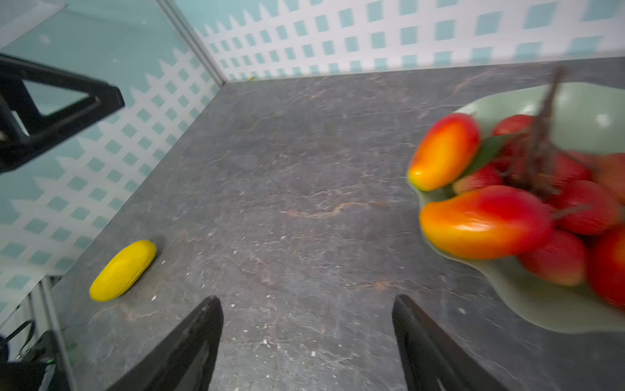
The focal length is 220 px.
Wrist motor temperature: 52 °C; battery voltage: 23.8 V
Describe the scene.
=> A dark grey surface with a stone-like pattern has a pale green bowl of red and orange fruit on the right and a yellow oblong item on the left. Two dark gripper fingers reach in from the bottom edge, and another dark part shows at the upper left. Pale panels with a checked pattern stand behind and to the left.
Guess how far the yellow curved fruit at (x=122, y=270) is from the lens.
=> around 38.7 cm
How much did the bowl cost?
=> The photo can't tell me that.
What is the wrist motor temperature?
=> 52 °C.
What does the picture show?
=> It shows a gripper over a dark tabletop with a bowl of fruit and a separate yellow item.
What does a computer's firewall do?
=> It filters network traffic to block unwanted connections.
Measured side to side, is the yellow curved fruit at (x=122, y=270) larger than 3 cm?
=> yep
